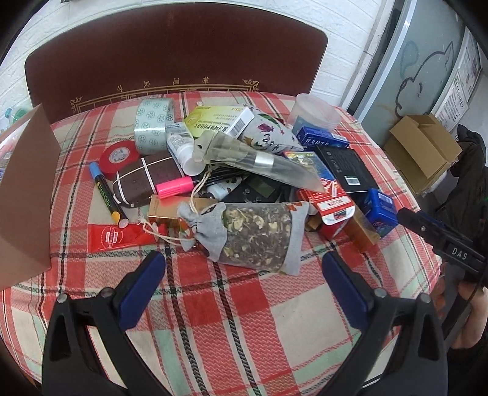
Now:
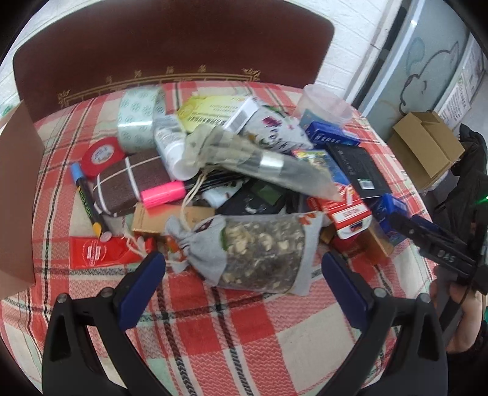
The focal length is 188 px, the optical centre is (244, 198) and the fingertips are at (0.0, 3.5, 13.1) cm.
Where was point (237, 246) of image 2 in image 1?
[235, 224]
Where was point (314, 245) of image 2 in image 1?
[301, 229]
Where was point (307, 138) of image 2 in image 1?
[298, 141]
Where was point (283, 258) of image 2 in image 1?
[273, 236]
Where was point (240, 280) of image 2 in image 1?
[238, 254]
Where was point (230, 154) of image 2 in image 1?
[230, 154]
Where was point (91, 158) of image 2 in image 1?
[108, 158]
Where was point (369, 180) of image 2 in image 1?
[355, 177]
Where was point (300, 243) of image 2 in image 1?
[288, 225]
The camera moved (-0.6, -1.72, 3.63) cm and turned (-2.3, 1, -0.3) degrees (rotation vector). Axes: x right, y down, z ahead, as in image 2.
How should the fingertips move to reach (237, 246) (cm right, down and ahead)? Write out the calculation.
Same point in image 1: (235, 224)
Lens distortion: small
Corrected for the turn = (235, 224) rotated by (2.3, -1, 0.3) degrees = (232, 216)
Parallax in y = 216 - 246 = -30 px
Pixels from centre = 216 - 198 = 18 px
Depth = (focal length * move down - pixels from centre * move ahead) / parallax = (188 * (-1.72) - 18 * 3.63) / (-30) = (-323.36 - 65.34) / (-30) = -388.7 / (-30) = 13.0 cm
Right of the camera = (x - centre x) * depth / focal length = (237 - 244) * 13.0 / 188 = -0.5 cm
Down from the camera = (y - centre y) * depth / focal length = (246 - 198) * 13.0 / 188 = 3.3 cm
From the fingertips = (right, down, depth) - fingertips = (-0.5, 3.3, 13.0) - (0.0, 3.5, 13.1) = (-0.5, -0.2, -0.1) cm
Between the fingers? yes
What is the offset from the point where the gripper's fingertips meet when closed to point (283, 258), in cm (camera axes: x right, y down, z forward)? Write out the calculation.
Same point in image 1: (273, 236)
Lens distortion: small
Corrected for the turn = (273, 236) rotated by (2.3, -1, 0.3) degrees = (269, 228)
Parallax in y = 228 - 258 = -30 px
Pixels from centre = 228 - 198 = 30 px
Depth = (focal length * move down - pixels from centre * move ahead) / parallax = (188 * (-1.72) - 30 * 3.63) / (-30) = (-323.36 - 108.9) / (-30) = -432.26 / (-30) = 14.4 cm
Right of the camera: about 3.1 cm
Down from the camera: about 4.8 cm
From the fingertips = (right, down, depth) - fingertips = (3.1, 4.8, 14.4) - (0.0, 3.5, 13.1) = (3.1, 1.3, 1.3) cm
Between the fingers? maybe
